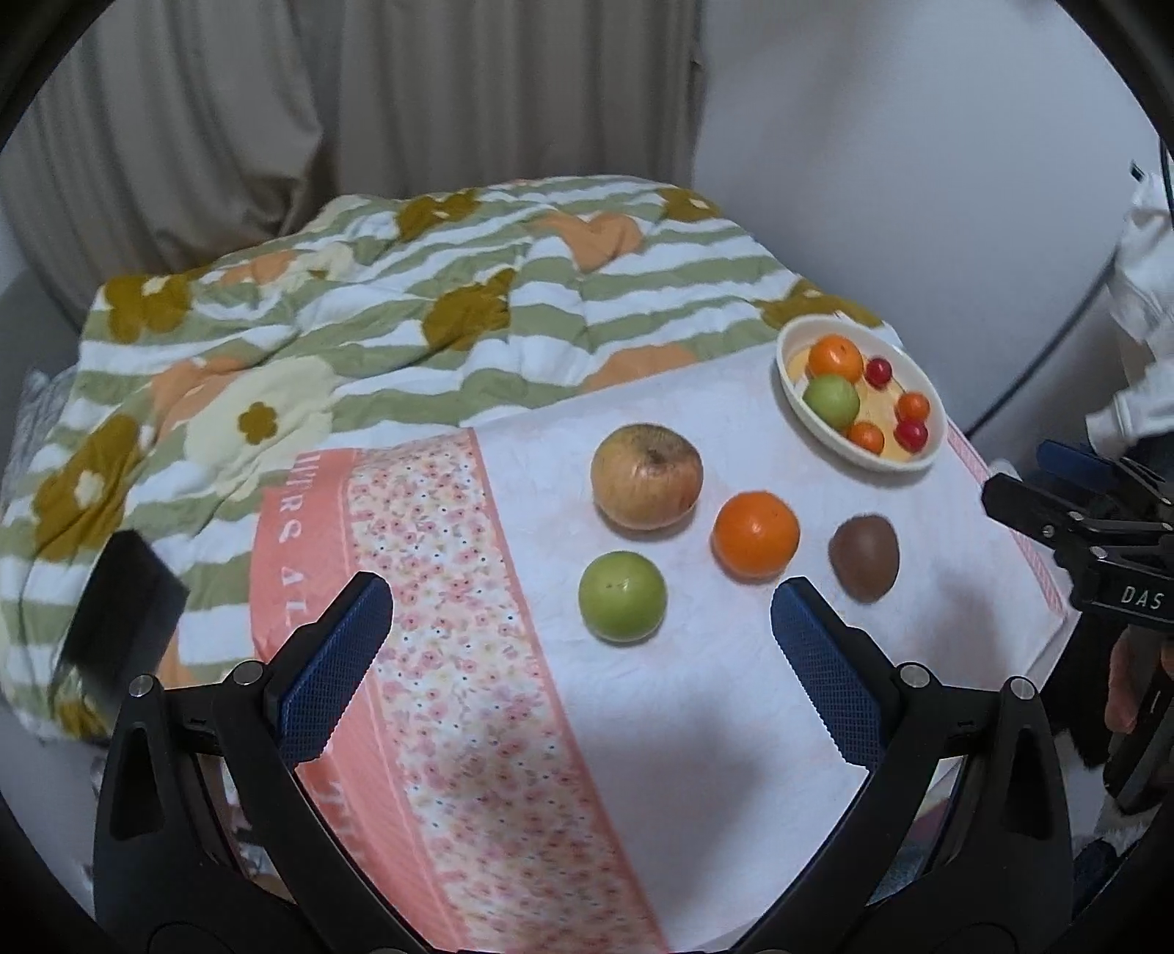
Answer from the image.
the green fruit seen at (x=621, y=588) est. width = 5 centimeters.
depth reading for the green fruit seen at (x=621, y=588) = 24 centimeters.
